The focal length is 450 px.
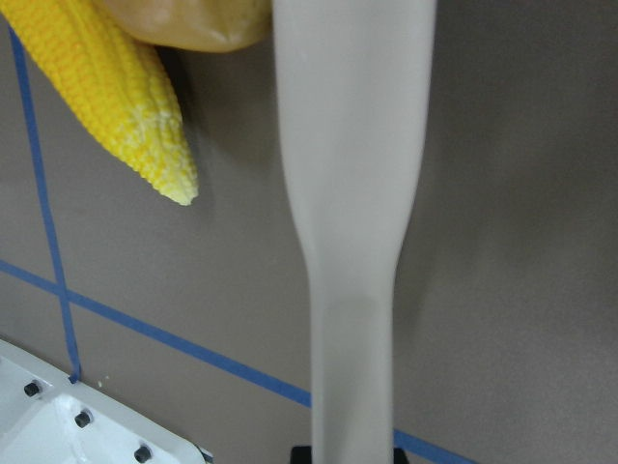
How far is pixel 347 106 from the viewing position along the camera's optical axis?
0.12 metres

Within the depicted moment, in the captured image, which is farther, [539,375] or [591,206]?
[539,375]

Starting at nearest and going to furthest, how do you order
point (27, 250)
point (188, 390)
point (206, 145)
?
point (206, 145) < point (188, 390) < point (27, 250)

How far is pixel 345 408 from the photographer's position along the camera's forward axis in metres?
0.13

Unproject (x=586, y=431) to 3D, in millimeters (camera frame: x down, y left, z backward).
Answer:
(77, -106, -171)

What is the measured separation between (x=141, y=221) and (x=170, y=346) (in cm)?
8.1

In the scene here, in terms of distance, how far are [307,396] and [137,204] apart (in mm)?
140

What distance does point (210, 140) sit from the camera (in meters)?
0.21

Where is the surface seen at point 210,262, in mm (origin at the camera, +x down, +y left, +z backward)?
(17, 53, -237)

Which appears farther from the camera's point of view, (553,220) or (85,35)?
(85,35)

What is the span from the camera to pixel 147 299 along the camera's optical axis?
0.27m

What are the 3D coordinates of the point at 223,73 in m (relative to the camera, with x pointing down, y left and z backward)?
(-0.068, 0.038, -0.195)

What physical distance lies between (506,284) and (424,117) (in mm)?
77

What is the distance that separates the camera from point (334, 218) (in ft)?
0.42

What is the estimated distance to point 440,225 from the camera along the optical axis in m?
0.17

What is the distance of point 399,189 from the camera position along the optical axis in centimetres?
12.7

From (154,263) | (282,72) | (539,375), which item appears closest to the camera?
(282,72)

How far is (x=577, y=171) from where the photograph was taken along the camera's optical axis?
144 millimetres

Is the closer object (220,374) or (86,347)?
(220,374)

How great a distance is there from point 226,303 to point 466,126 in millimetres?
152

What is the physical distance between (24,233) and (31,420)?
0.13 metres

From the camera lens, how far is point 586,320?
0.517ft

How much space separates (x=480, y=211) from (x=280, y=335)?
0.12 metres
